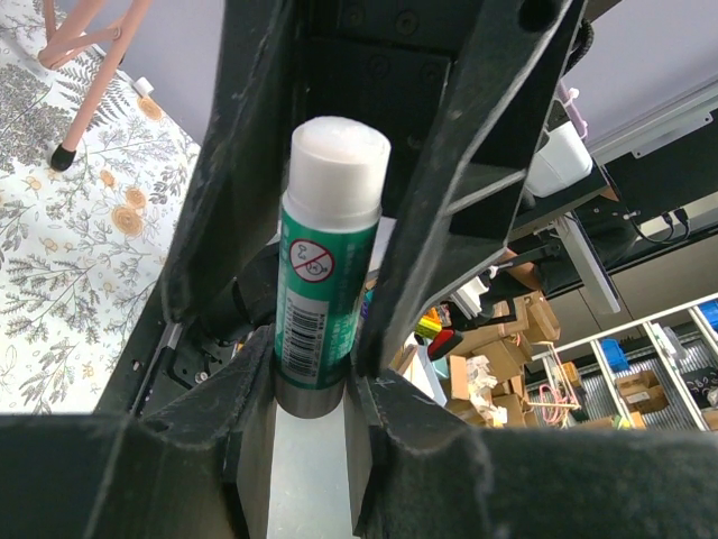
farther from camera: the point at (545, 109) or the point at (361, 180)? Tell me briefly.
The point at (545, 109), I'd say.
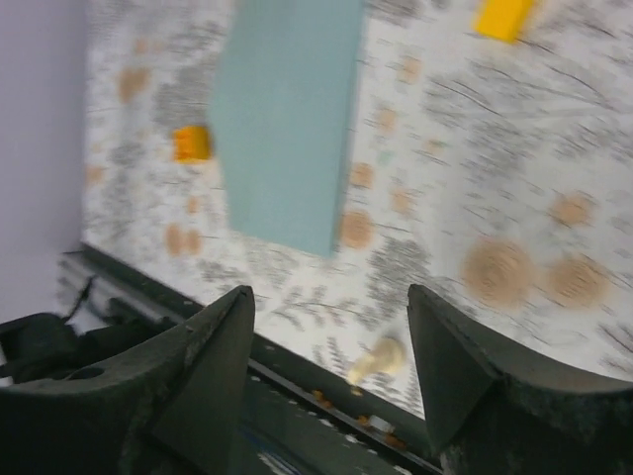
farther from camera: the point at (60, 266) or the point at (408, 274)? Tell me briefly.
The point at (60, 266), I'd say.
